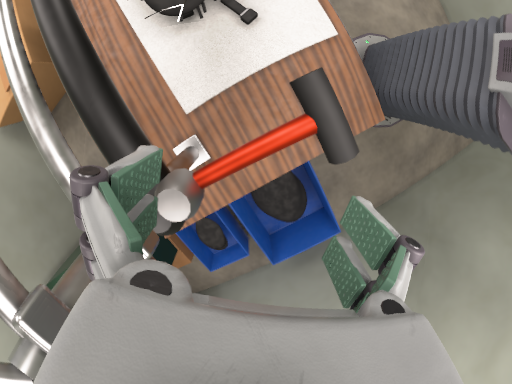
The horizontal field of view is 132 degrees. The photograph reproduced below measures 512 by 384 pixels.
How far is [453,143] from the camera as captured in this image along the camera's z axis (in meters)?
1.46

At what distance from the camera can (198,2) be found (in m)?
0.42

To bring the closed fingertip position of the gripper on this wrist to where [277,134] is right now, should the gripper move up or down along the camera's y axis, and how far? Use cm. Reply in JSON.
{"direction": "up", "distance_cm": 7.2}

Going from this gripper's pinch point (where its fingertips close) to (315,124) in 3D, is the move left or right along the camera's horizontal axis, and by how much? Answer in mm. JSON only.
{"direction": "right", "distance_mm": 63}

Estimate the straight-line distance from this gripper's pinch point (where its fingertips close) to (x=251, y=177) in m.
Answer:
0.65

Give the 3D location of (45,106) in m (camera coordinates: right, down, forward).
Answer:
(-0.295, -0.120, 0.193)

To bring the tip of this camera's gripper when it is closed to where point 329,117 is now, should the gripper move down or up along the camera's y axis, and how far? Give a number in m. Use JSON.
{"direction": "up", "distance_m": 0.085}

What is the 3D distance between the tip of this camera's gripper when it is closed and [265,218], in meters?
1.55

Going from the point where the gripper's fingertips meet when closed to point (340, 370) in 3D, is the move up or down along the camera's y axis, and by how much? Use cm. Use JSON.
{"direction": "down", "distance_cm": 1.8}

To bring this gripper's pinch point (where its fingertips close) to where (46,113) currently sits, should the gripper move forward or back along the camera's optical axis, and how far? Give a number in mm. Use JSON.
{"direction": "forward", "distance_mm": 64}

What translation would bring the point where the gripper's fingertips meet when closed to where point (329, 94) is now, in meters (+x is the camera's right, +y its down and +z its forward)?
(0.074, -0.107, 0.066)

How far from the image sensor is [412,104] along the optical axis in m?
0.64

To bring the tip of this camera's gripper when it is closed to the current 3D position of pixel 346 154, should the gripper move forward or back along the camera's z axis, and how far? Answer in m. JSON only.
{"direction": "forward", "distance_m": 0.090}

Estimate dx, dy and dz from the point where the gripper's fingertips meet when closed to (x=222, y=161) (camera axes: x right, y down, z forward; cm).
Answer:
(-3.7, -4.7, 12.5)

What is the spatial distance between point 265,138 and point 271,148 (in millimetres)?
13

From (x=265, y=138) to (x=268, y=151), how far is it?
15 mm

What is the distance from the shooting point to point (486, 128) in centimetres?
34.9

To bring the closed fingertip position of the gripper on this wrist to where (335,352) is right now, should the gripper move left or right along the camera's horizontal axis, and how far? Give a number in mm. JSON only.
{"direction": "right", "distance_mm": 16}

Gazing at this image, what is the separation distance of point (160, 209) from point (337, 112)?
22.4 centimetres

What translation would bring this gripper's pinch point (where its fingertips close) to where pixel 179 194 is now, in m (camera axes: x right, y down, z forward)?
(-0.084, -0.008, 0.112)
